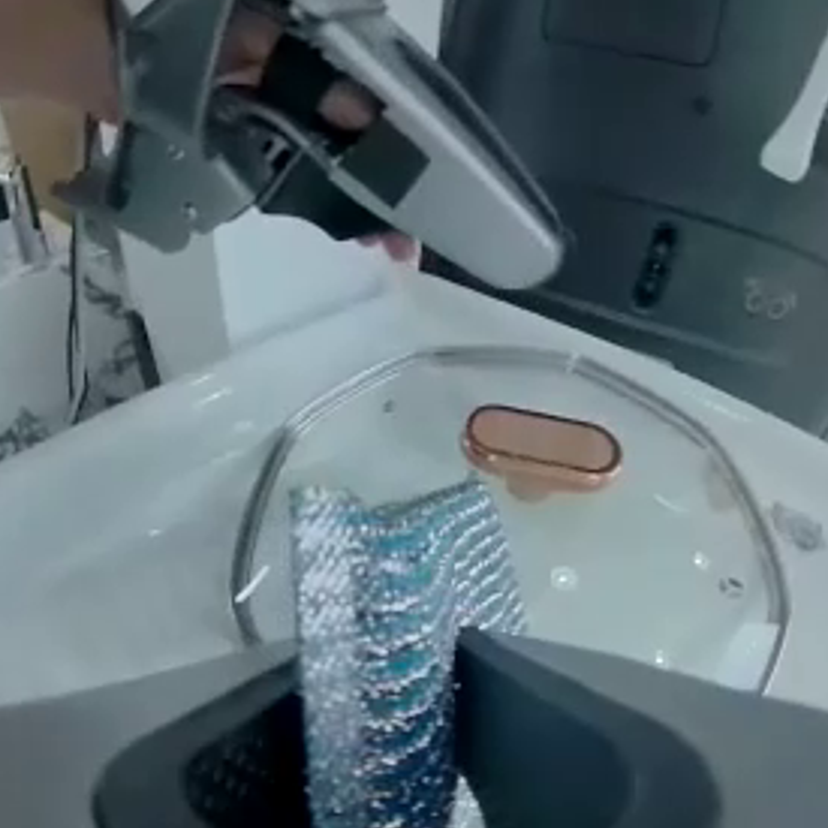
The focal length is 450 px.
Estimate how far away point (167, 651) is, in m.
0.181
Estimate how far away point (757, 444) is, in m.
0.274
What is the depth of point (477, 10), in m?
0.378
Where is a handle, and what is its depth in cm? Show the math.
Pixel: (543, 447)
Endpoints: (463, 443), (617, 466)
Size in pixels = sqrt((617 - 463)^2 + (466 - 443)^2) = 156 px
True size: about 6.9 cm
Depth = focal length * true size / size in pixels = 450 * 6.9 / 156 = 19.9 cm
